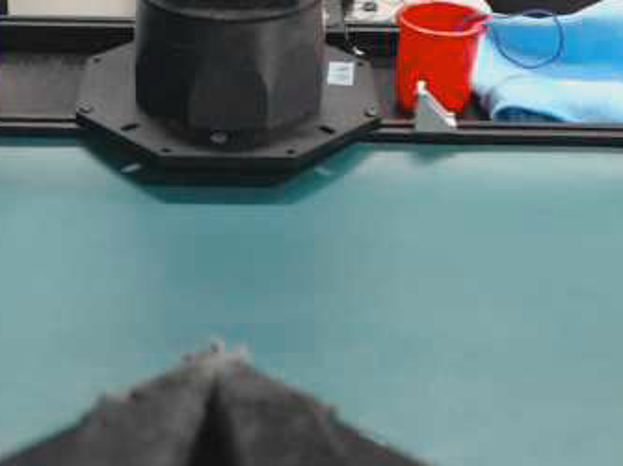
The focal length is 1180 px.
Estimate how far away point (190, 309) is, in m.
0.557
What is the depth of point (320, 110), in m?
0.694
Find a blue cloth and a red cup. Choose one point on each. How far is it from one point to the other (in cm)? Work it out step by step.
Blue cloth: at (579, 64), depth ≈ 77.0 cm
Red cup: at (439, 52), depth ≈ 70.9 cm
Gap in the image plane ≈ 10.3 cm
Depth gap = 77.0 - 70.9 = 6.1 cm
Straight-line distance = √(gap in the image plane² + depth gap²) = √(10.3² + 6.1²) = 12.0 cm
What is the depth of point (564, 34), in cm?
76.7
